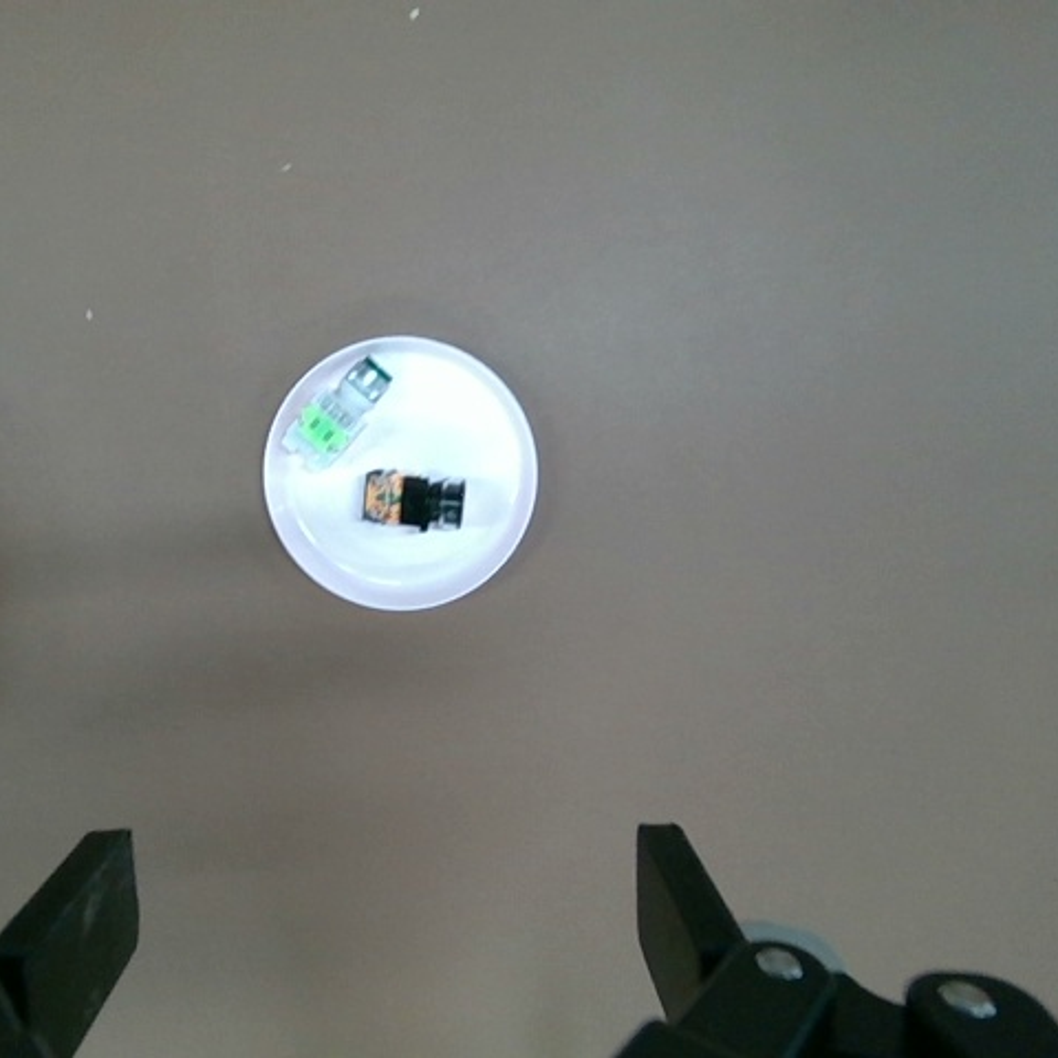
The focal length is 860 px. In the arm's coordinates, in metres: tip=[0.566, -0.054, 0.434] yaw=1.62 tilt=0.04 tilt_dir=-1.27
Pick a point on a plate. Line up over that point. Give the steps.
Plate: at (448, 419)
Spot straight below the gripper: (444, 539)
Offset right in the picture ~ 0.003 m
Offset up in the picture ~ 0.083 m
Picture right, in the arm's axes = (cos(yaw), sin(yaw)) = (cos(1.62), sin(1.62)) = (-0.049, 0.999)
Picture up, in the arm's axes = (-sin(yaw), cos(yaw)) = (-0.999, -0.049)
Move = offset right * picture right + offset up * picture up = 0.003 * (-0.049, 0.999) + 0.083 * (-0.999, -0.049) = (-0.083, -0.001) m
Goal = tip + move = (0.566, -0.054) + (-0.083, -0.001) = (0.483, -0.055) m
Length of the move = sqrt((-0.083)**2 + (-0.001)**2) = 0.083 m
Lined up before moving (within 0.02 m)? 0.083 >= 0.02, so no
